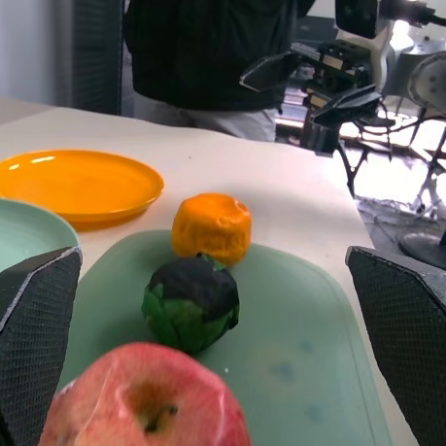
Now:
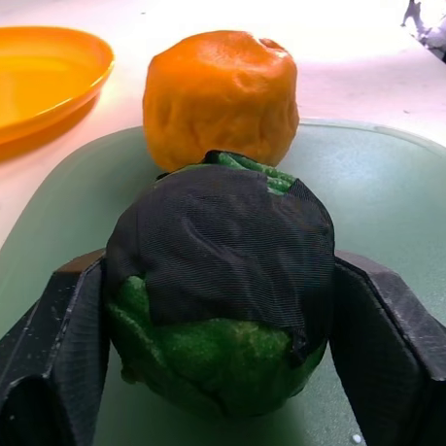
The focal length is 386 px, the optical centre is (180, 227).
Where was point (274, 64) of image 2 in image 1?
[238, 217]
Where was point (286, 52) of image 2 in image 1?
[248, 212]
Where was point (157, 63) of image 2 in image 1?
[184, 204]
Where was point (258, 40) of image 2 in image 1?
[236, 203]
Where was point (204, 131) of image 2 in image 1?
[199, 239]
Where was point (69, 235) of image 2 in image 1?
[121, 274]
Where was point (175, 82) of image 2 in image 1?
[190, 214]
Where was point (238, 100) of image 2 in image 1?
[216, 229]
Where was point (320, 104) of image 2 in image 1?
[277, 241]
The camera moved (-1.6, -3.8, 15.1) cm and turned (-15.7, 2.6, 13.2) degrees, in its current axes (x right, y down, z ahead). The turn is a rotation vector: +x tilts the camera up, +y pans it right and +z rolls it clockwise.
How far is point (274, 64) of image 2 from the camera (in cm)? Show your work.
In image 1: (238, 217)
Lens distortion: small
Corrected for the turn = (238, 217) rotated by (15.7, -2.6, -13.2) degrees = (206, 97)
Disparity in x = 206 − 274 = -68 px
Pixels from centre = 206 − 180 = 26 px
Depth = (focal length × move right − pixels from centre × move ahead) / disparity = (386 × (-1.6) − 26 × 15.1) / (-68) = (-617.6 − 392.6) / (-68) = -1010.2 / (-68) = 14.9 cm
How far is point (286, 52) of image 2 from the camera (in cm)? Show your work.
In image 1: (248, 212)
Lens distortion: small
Corrected for the turn = (248, 212) rotated by (15.7, -2.6, -13.2) degrees = (215, 89)
Disparity in x = 215 − 286 = -71 px
Pixels from centre = 215 − 180 = 35 px
Depth = (focal length × move right − pixels from centre × move ahead) / disparity = (386 × (-1.6) − 35 × 15.1) / (-71) = (-617.6 − 528.5) / (-71) = -1146.1 / (-71) = 16.1 cm
